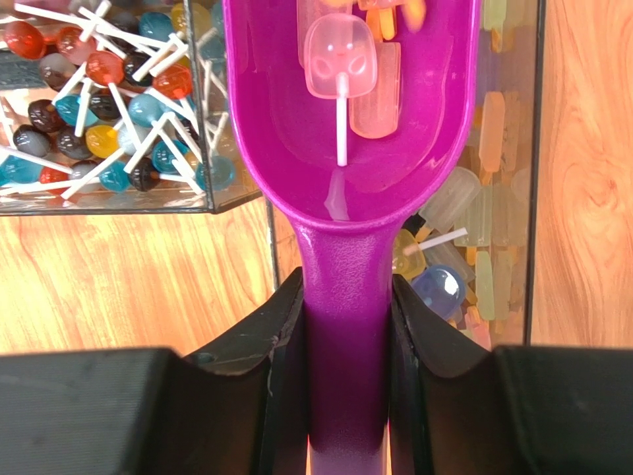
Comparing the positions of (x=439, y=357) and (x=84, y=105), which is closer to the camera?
(x=439, y=357)

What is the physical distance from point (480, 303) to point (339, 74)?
0.428ft

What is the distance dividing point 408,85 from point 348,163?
23 mm

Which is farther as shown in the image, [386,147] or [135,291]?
[135,291]

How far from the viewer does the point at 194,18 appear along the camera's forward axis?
163 millimetres

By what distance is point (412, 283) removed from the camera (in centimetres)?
18.7

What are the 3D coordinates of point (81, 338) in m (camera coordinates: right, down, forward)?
(-0.123, 0.053, 0.233)

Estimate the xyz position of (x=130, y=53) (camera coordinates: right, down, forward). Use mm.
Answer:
(-77, -76, 182)

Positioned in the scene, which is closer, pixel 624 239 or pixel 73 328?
pixel 624 239

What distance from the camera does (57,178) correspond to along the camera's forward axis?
0.672 feet

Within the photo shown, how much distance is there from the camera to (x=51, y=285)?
0.230 metres

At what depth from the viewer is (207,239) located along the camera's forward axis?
20.6 centimetres

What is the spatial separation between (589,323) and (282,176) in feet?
0.519

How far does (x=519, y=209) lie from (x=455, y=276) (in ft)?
0.130

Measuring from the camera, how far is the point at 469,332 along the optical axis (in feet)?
0.617

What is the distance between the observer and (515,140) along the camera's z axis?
6.60 inches

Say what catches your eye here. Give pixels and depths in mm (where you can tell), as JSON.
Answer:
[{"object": "lollipop stick", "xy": [339, 128]}, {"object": "scoop", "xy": [351, 188], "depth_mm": 99}]

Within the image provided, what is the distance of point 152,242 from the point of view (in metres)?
0.212
